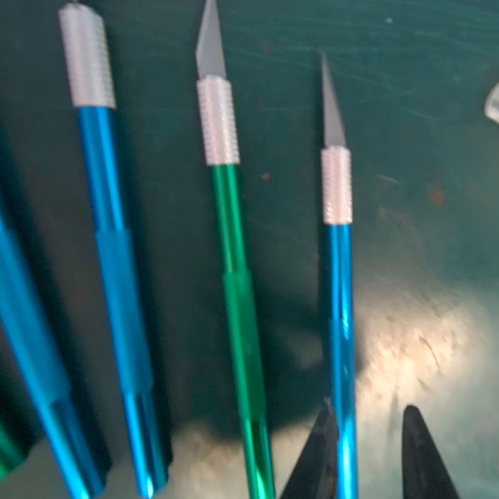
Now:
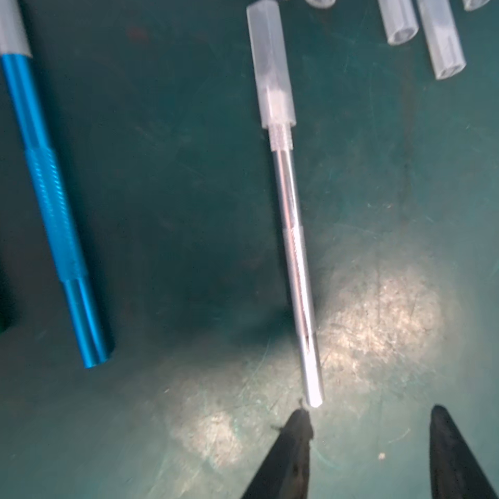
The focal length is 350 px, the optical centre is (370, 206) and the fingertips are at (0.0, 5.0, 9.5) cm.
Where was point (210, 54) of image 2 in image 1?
[494, 220]
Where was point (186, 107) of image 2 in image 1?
[464, 272]
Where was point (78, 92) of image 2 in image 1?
[377, 255]
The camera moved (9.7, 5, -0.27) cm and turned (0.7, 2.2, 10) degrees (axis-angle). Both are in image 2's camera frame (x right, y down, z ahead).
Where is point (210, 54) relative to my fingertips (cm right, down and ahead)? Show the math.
In image 1: (494, 220)
Lens distortion: small
With the camera's turn undone = (494, 220) rotated by (-0.7, -2.2, -10) degrees = (480, 204)
Parallax in x = 480 − 210 = 270 px
Pixels from centre = 480 − 370 = 110 px
Depth = (focal length × move right − pixels from centre × move ahead) / parallax = (350 × 9.7 − 110 × (-0.27)) / 270 = (3395 − (-29.7)) / 270 = 3424.7 / 270 = 12.7 cm
Right of the camera ≈ -5.8 cm
Down from the camera ≈ -5.2 cm
From the fingertips = (right, down, depth) − fingertips = (-5.8, -5.2, 12.7) − (0.0, 5.0, 9.5) = (-5.8, -10.2, 3.2) cm
If I closed now, would that point be between the fingertips? no
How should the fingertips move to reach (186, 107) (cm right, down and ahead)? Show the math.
In image 1: (464, 272)
Lens distortion: small
With the camera's turn undone = (464, 272) rotated by (-0.7, -2.2, -10) degrees = (460, 260)
Parallax in x = 460 − 186 = 274 px
Pixels from centre = 460 − 370 = 90 px
Depth = (focal length × move right − pixels from centre × move ahead) / parallax = (350 × 9.7 − 90 × (-0.27)) / 274 = (3395 − (-24.3)) / 274 = 3419.3 / 274 = 12.5 cm
Right of the camera ≈ -6.6 cm
Down from the camera ≈ -3.3 cm
From the fingertips = (right, down, depth) − fingertips = (-6.6, -3.3, 12.5) − (0.0, 5.0, 9.5) = (-6.6, -8.3, 3.0) cm
If I closed now, would that point be between the fingertips? no
